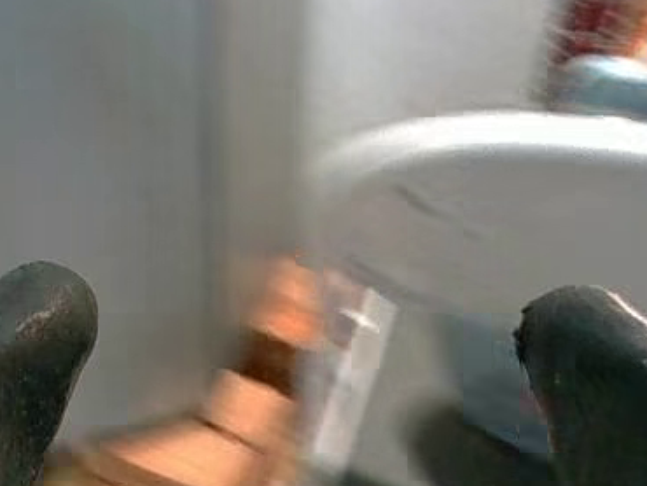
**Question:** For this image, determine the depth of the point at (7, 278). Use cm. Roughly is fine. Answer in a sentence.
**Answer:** Its depth is about 9cm.

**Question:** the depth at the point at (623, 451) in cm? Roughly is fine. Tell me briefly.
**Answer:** Depth: 8cm.

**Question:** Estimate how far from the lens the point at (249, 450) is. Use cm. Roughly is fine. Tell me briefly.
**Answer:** Around 86cm.

